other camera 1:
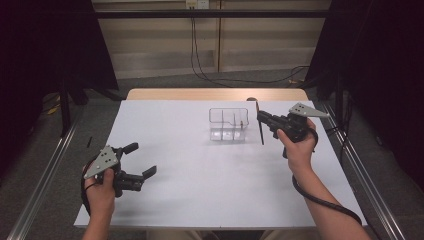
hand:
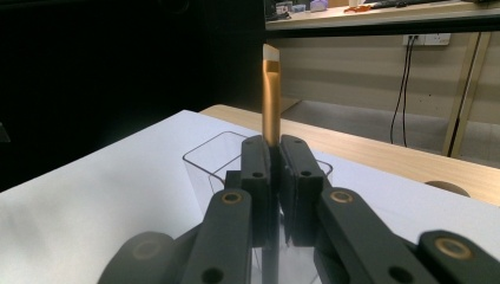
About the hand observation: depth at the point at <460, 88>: 1134 millimetres
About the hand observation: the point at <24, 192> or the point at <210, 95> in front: The point at <24, 192>
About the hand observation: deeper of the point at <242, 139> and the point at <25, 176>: The point at <25, 176>
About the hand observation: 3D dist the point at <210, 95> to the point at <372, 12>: 936 millimetres
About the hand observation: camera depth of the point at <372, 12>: 1211 millimetres
